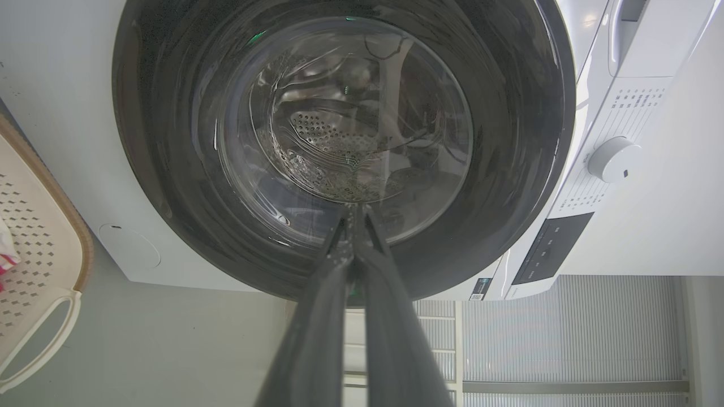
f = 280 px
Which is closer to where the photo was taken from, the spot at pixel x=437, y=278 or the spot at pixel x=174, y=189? The spot at pixel x=174, y=189
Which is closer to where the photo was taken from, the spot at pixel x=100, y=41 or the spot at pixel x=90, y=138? The spot at pixel x=100, y=41
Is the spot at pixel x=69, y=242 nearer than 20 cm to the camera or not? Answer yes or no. No
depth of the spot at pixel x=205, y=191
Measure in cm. 37 cm
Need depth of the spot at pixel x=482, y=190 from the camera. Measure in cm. 34 cm
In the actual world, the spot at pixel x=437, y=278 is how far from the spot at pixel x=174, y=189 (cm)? 39 cm
